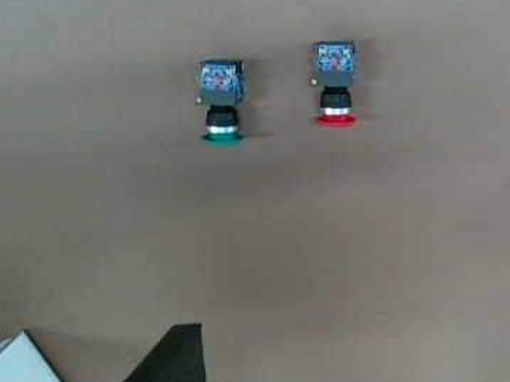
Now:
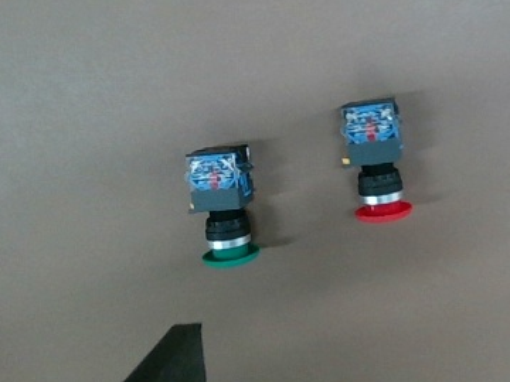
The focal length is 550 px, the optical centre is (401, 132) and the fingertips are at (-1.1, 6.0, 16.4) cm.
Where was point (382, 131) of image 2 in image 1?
[342, 64]
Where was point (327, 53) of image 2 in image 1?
[311, 2]
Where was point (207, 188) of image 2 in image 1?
[212, 88]
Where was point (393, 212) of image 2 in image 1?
[342, 122]
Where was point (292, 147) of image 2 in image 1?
[276, 67]
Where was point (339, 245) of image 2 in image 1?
[300, 142]
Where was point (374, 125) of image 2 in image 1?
[337, 59]
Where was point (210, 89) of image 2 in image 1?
[220, 17]
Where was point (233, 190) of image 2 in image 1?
[230, 92]
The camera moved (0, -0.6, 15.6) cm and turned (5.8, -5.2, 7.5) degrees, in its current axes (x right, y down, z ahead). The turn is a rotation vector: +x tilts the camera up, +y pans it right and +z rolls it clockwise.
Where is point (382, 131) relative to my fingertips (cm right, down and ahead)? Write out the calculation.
Same point in image 1: (342, 64)
Lens distortion: small
Without the rotation = (342, 64) rotated by (-5.8, 5.2, -7.5) degrees = (388, 125)
Disparity in x = 388 − 382 = 6 px, too small to triangulate
Depth by eye ≈ 34.4 cm
Right of the camera = (x − centre x) × depth / focal length = (382 − 401) × 34.4 / 550 = -1.2 cm
Down from the camera = (y − centre y) × depth / focal length = (131 − 132) × 34.4 / 550 = -0.1 cm
From the fingertips = (right, down, depth) − fingertips = (-1.2, -0.1, 34.4) − (-1.1, 6.0, 16.4) = (-0.1, -6.1, 18.0) cm
Between the fingers? no
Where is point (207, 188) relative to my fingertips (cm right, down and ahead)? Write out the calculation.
Same point in image 1: (212, 88)
Lens distortion: small
Without the rotation = (212, 88) rotated by (-5.8, 5.2, -7.5) degrees = (266, 165)
Disparity in x = 266 − 207 = 59 px
Pixels from centre = 266 − 401 = -135 px
Depth = (focal length × move right − pixels from centre × move ahead) / disparity = (550 × 0 − (-135) × 15.6) / 59 = (0 − (-2106)) / 59 = 2106 / 59 = 35.7 cm
Right of the camera = (x − centre x) × depth / focal length = (207 − 401) × 35.7 / 550 = -12.6 cm
Down from the camera = (y − centre y) × depth / focal length = (188 − 132) × 35.7 / 550 = 3.6 cm
From the fingertips = (right, down, depth) − fingertips = (-12.6, 3.6, 35.7) − (-1.1, 6.0, 16.4) = (-11.5, -2.4, 19.3) cm
Between the fingers? no
